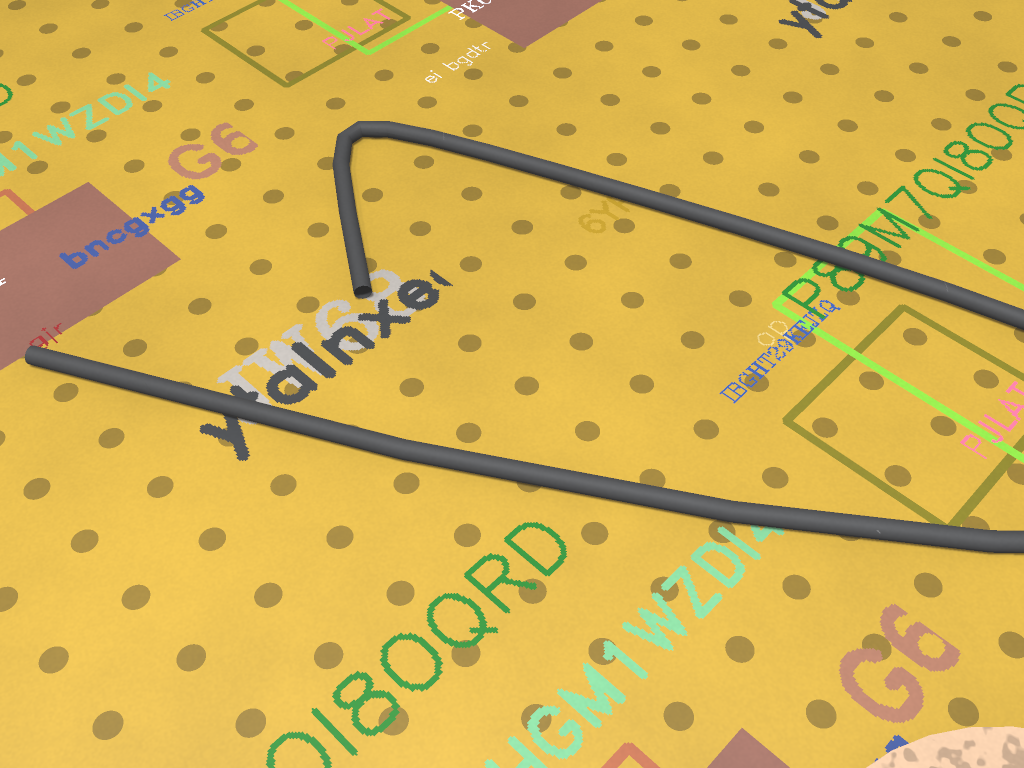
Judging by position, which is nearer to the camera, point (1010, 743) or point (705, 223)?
point (1010, 743)

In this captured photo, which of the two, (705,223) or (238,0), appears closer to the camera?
(705,223)

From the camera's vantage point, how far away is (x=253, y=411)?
0.241m

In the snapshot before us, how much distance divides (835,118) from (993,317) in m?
0.079

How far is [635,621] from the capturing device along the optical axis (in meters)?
0.214

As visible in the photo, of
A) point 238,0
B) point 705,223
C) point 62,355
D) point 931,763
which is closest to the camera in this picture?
point 931,763

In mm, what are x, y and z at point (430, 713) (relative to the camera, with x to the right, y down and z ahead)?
(-15, 59, 202)

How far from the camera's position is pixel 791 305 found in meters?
0.265

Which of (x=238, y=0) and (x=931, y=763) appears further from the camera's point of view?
(x=238, y=0)

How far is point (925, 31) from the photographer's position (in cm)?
33.4

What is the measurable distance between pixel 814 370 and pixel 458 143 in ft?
0.365

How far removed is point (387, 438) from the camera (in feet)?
0.773

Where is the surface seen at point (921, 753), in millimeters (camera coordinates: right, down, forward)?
(70, 63, 193)

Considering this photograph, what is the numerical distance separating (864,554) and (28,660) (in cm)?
16.1

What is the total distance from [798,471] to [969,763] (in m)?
0.066

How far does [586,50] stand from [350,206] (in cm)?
9.5

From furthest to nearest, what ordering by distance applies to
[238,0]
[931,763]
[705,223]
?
1. [238,0]
2. [705,223]
3. [931,763]

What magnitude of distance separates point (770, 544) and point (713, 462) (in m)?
0.022

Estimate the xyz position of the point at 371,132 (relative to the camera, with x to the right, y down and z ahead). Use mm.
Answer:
(-38, -68, 302)

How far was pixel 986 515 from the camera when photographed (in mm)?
228

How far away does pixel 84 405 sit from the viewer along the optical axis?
0.811 ft

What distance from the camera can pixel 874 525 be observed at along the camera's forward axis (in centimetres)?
22.2

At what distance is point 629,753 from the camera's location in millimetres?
198
